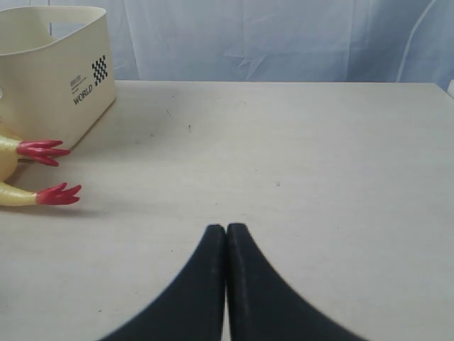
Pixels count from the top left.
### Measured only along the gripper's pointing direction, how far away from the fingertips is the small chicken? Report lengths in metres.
0.232 meters

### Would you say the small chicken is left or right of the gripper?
left

